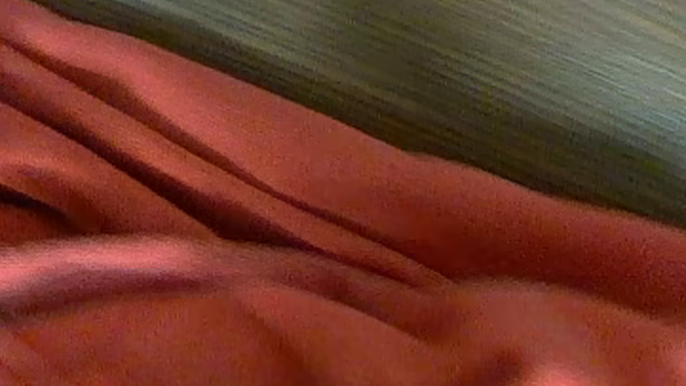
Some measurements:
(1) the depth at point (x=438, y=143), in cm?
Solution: 13.3
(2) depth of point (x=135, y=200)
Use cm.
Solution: 13.0
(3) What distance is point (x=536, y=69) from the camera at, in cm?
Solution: 12.7
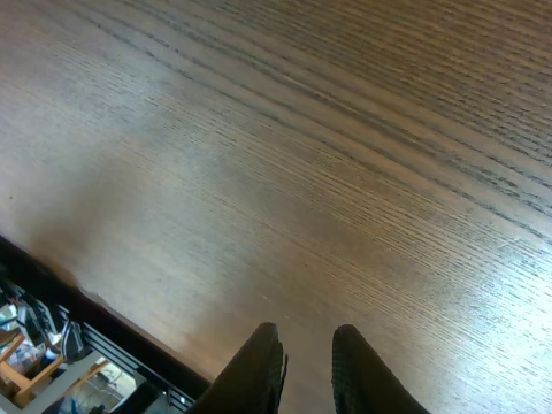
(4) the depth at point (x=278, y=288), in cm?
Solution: 25.3
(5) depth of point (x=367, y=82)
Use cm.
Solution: 15.4
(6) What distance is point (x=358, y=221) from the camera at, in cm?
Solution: 19.2
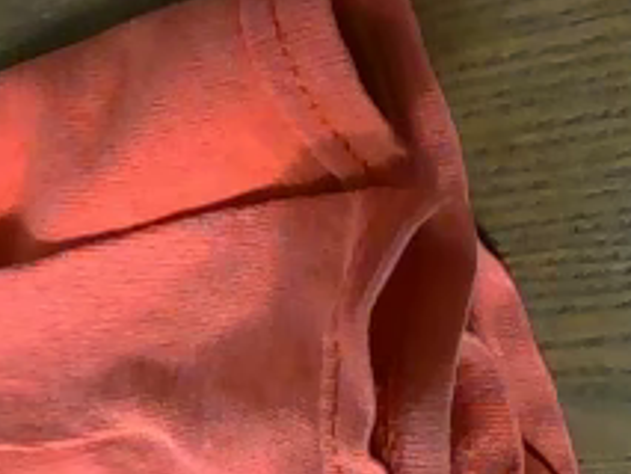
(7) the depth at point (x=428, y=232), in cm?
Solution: 12.8
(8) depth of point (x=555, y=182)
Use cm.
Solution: 14.2
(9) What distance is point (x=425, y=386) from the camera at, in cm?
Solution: 12.0
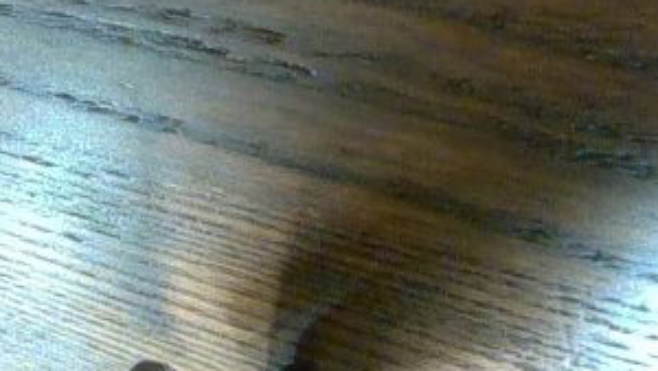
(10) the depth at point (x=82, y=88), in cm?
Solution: 8.2
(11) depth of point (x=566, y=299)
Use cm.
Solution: 7.7
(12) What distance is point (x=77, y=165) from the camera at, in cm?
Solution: 9.0
